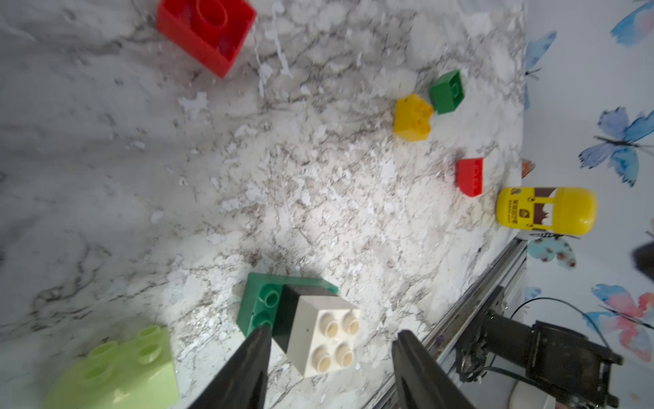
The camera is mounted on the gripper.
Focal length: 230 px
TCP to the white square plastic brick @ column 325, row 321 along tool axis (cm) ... 1.9
